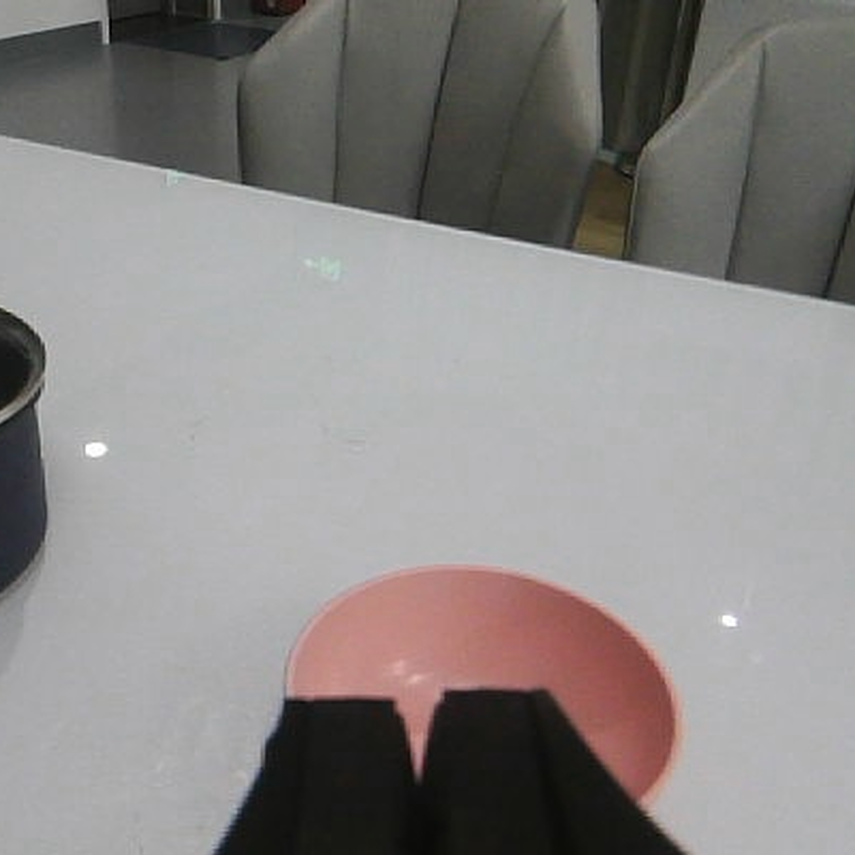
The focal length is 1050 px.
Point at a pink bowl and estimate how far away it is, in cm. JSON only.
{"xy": [426, 631], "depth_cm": 41.1}
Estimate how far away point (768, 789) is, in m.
0.40
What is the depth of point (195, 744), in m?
0.40
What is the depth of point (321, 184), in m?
1.43
